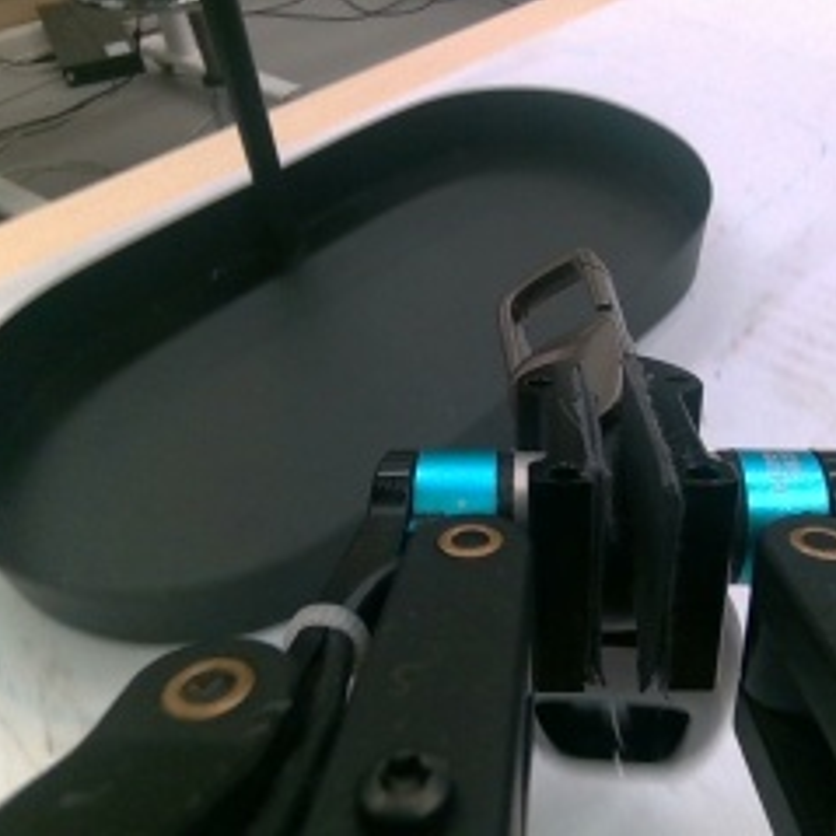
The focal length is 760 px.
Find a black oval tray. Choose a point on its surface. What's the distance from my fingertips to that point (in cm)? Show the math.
Where the fingertips would meet: at (604, 459), depth ≈ 11.2 cm
Black oval tray: at (320, 365), depth ≈ 27.1 cm
Forward = object depth - fingertip depth = 27.1 - 11.2 = 15.9 cm
Right of the fingertips ≈ -8.6 cm
Down from the fingertips ≈ -2.4 cm
Distance = √(forward² + right² + down²) = √(15.9² + (-8.6)² + (-2.4)²) = 18.2 cm
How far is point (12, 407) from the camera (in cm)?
24.6
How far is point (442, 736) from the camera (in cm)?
5.2
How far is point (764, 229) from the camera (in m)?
0.35
